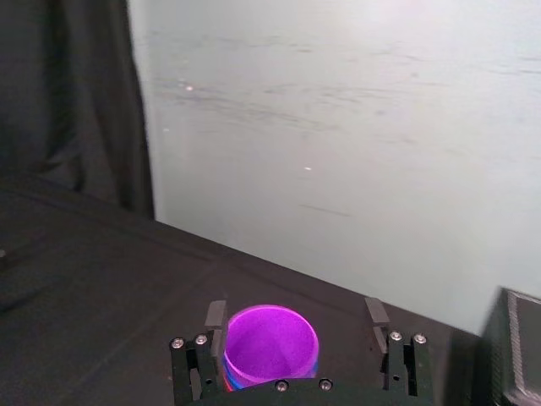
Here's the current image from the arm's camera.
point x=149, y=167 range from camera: 89.4 centimeters
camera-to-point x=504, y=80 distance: 50.5 centimeters
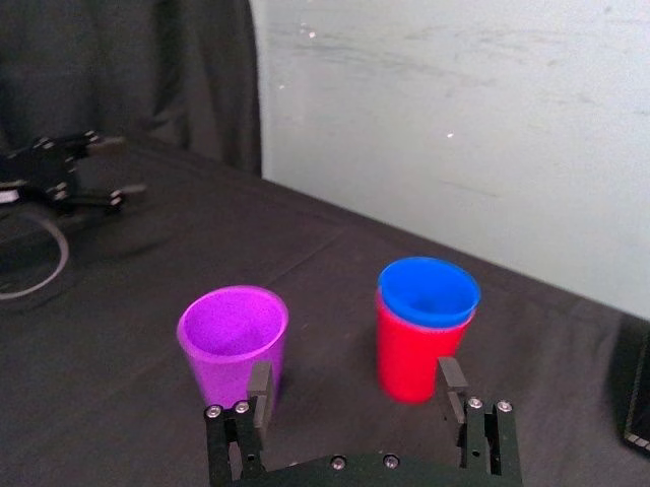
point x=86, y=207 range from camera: 35.2 centimeters
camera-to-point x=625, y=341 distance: 35.4 centimeters
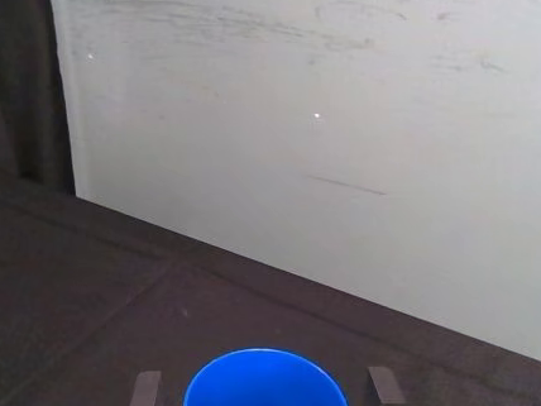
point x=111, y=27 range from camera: 76.4 centimeters
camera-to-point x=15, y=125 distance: 80.5 centimeters
